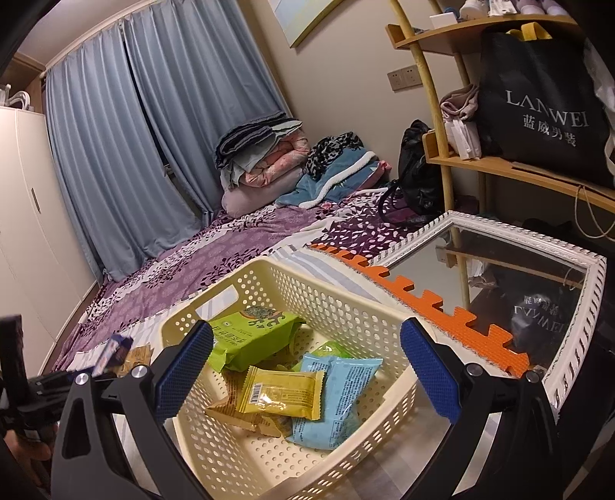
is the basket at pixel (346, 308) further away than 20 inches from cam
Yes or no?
no
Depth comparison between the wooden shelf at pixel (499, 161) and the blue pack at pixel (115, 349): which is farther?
the wooden shelf
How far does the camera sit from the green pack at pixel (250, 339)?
9.4 inches
